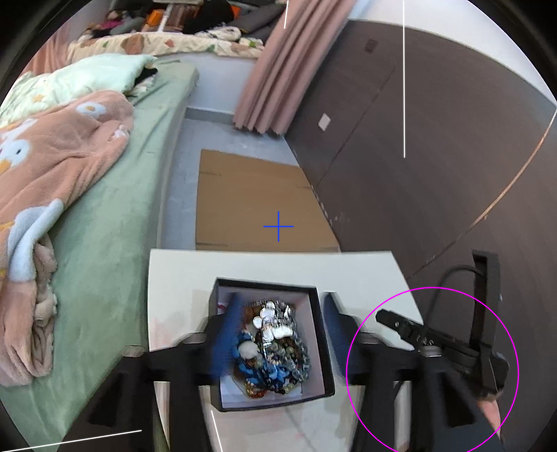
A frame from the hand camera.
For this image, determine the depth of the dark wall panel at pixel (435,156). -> Looks like 584 mm.
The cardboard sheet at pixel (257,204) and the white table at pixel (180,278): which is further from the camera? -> The cardboard sheet.
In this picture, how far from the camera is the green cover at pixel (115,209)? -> It's about 236 mm away.
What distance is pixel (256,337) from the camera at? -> Close to 200 mm.
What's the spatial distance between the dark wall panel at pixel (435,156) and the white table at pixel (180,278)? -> I'd say 847 mm.
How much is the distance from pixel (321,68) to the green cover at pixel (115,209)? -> 1621 mm or so.
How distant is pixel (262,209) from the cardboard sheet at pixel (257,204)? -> 34 mm
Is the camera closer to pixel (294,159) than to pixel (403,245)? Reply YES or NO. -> NO
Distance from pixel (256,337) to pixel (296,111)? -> Approximately 1691 mm.
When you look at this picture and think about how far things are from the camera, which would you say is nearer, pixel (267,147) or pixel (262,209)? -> Pixel (262,209) is nearer the lens.
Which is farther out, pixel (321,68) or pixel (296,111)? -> The more distant is pixel (296,111).
